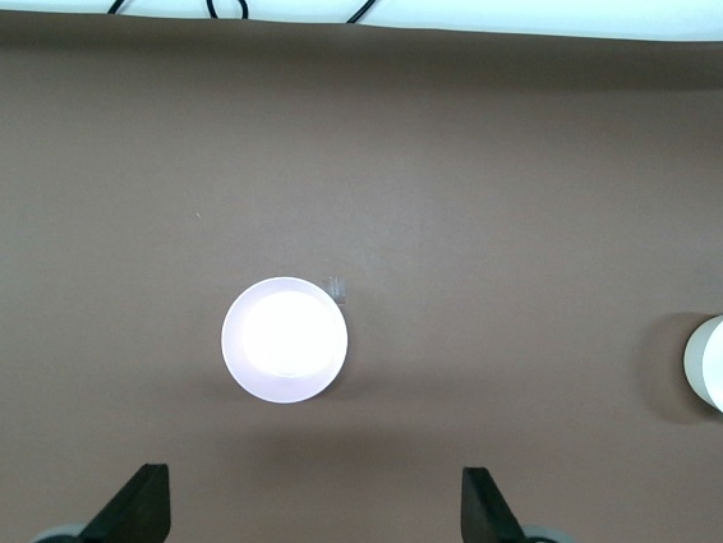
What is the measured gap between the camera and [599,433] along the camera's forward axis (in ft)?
1.704

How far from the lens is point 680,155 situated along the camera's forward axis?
0.542 metres

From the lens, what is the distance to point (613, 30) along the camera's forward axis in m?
0.545

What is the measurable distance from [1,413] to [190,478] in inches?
8.11

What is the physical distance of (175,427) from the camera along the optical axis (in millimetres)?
500

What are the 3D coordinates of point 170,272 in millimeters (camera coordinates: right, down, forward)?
(-199, 2, 509)

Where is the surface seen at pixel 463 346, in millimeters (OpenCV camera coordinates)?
(106, 79, 519)

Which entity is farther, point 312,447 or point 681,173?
point 681,173

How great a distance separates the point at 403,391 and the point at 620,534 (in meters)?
0.274

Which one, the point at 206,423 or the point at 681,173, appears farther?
the point at 681,173

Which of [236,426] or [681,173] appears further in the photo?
[681,173]

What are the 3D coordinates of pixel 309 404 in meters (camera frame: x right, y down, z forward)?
(-0.054, 0.138, 0.508)

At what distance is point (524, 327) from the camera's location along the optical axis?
20.58 inches

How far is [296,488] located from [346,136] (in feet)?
1.218

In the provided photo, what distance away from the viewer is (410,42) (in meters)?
0.536

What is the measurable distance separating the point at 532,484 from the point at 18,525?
1.744ft

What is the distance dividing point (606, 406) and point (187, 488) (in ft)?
1.464

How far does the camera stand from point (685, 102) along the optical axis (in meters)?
0.546

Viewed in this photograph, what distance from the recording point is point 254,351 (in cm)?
50.7

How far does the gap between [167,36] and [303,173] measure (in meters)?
0.204

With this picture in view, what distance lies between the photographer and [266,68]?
52.7 centimetres
